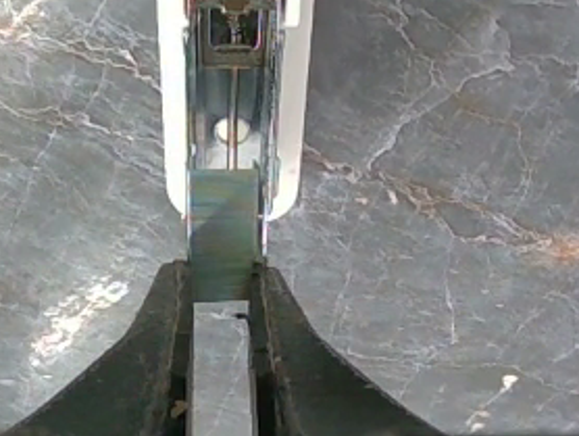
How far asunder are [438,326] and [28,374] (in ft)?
0.40

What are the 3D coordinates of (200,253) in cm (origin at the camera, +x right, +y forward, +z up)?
(-1.6, 14.3, -0.6)

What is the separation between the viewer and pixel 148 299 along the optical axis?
12.4cm

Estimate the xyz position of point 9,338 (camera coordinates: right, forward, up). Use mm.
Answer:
(-80, 230, -35)

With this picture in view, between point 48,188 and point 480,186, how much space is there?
0.339 ft

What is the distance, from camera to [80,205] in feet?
0.65

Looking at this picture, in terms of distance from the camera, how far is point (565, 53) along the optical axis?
173mm

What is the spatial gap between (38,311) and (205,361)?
0.05 meters

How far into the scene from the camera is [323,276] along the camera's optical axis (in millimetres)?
217

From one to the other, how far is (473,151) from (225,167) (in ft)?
0.24

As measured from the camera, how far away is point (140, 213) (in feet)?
0.65

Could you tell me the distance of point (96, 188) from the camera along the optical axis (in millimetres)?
193

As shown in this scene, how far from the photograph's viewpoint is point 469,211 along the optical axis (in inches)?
7.99

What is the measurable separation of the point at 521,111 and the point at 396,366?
0.09m

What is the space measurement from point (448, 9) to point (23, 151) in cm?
9.9

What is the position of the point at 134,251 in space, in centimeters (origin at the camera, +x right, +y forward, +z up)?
(-4.0, 20.8, -0.8)

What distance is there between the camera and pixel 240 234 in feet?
0.47

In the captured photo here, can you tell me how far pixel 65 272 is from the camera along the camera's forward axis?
212mm
